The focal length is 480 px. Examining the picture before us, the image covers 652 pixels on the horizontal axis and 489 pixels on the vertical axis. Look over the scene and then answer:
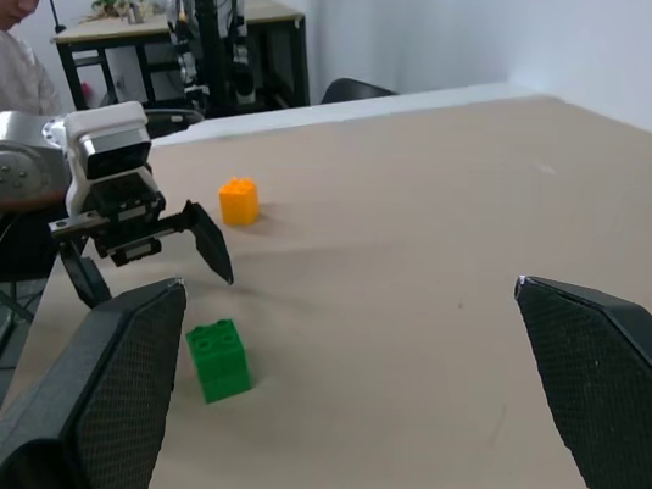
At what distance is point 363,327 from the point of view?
35.4cm

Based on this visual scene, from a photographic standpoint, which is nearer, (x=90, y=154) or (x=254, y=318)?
(x=90, y=154)

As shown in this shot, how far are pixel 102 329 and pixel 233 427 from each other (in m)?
0.235

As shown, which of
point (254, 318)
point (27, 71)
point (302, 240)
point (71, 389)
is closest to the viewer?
point (71, 389)

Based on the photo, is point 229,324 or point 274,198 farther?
point 274,198

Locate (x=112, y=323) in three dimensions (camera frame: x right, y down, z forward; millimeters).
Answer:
(-33, 12, 72)

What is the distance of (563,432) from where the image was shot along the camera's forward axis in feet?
0.286

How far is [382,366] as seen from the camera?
0.321m

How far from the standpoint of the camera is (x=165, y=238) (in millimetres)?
479

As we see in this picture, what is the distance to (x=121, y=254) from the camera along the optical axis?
0.355 m

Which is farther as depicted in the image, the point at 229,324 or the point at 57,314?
the point at 57,314

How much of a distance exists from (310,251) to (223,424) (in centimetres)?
19.7

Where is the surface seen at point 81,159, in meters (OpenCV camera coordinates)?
(-0.149, -0.052, 0.286)

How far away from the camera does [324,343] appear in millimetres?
342

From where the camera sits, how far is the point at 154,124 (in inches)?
13.04

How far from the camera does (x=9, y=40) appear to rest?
1.105 meters

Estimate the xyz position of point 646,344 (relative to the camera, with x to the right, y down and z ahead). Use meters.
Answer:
(0.045, 0.014, 0.070)

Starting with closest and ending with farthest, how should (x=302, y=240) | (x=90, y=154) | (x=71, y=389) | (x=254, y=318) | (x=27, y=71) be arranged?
1. (x=71, y=389)
2. (x=90, y=154)
3. (x=254, y=318)
4. (x=302, y=240)
5. (x=27, y=71)

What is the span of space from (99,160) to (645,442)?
0.294 m

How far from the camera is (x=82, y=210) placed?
32.9 centimetres

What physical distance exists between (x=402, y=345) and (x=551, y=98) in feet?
2.286

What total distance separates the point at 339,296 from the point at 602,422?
312mm

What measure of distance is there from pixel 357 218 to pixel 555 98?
552mm
